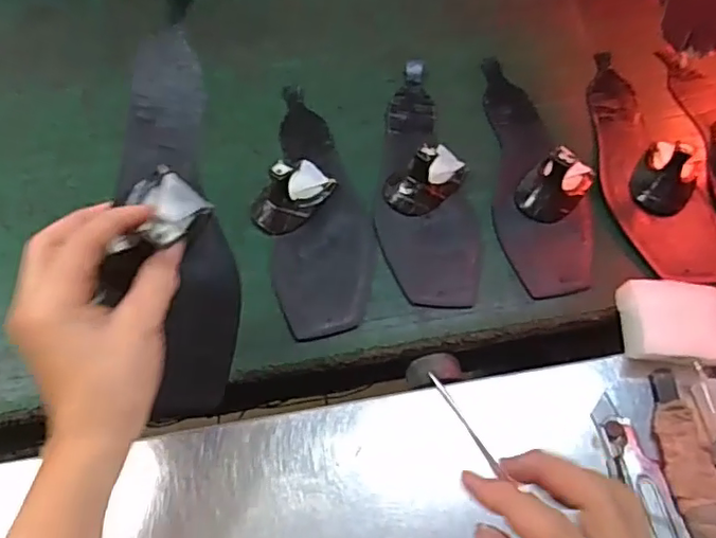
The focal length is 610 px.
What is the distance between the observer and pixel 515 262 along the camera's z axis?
19.93 inches

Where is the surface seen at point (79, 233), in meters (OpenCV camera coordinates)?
(-0.153, -0.020, 0.337)

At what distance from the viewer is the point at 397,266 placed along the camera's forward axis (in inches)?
19.82

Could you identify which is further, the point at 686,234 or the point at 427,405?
the point at 686,234

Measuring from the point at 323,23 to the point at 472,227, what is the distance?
0.957 feet

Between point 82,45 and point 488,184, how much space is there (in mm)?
438

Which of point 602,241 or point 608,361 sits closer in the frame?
point 608,361

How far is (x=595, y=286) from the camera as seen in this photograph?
0.489 m

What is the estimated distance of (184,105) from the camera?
1.273 ft

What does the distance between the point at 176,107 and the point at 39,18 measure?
386 mm

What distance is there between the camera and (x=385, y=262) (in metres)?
0.504

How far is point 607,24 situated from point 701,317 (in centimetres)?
36.9

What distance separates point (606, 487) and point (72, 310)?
274 mm

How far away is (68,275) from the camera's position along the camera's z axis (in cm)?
32.1

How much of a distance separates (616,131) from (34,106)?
554 millimetres

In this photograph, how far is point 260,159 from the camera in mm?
560

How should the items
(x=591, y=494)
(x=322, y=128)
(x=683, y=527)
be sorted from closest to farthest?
(x=591, y=494) < (x=683, y=527) < (x=322, y=128)

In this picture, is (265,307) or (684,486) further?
(265,307)

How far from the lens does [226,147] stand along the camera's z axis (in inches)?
22.34

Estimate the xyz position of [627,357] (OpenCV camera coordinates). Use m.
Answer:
(0.197, 0.065, 0.447)

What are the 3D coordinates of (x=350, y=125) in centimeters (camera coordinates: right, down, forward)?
(-0.7, -13.5, 57.6)

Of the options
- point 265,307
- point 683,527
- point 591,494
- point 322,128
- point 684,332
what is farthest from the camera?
point 322,128

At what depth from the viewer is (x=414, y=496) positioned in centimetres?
39.3
